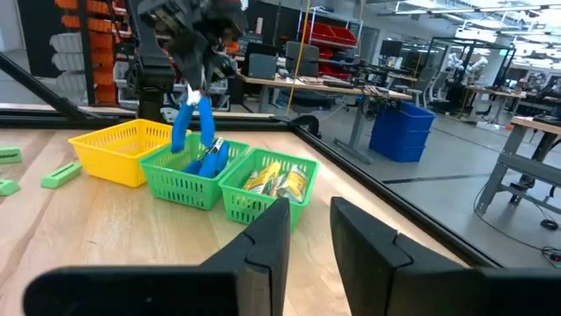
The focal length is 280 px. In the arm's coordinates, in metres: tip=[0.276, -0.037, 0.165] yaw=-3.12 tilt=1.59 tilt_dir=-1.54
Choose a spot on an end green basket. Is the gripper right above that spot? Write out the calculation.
End green basket: pixel (191, 190)
Where the gripper would land: below the picture
Error right in the picture ≈ -0.118 m
Error up in the picture ≈ 0.242 m
Picture right, in the arm's axes = (cos(yaw), sin(yaw)) = (cos(-3.12), sin(-3.12)) = (-1.000, -0.022)
Picture up, in the arm's axes = (-sin(yaw), cos(yaw)) = (0.022, -1.000)
Move = error right × picture right + error up × picture up = -0.118 × (-1.000, -0.022) + 0.242 × (0.022, -1.000) = (0.123, -0.239) m
Goal = tip + move = (0.276, -0.037) + (0.123, -0.239) = (0.399, -0.276) m
Length of the move = √(0.123² + (-0.239)²) = 0.269 m
Lined up (within 0.02 m)? 0.269 ≥ 0.02, so no
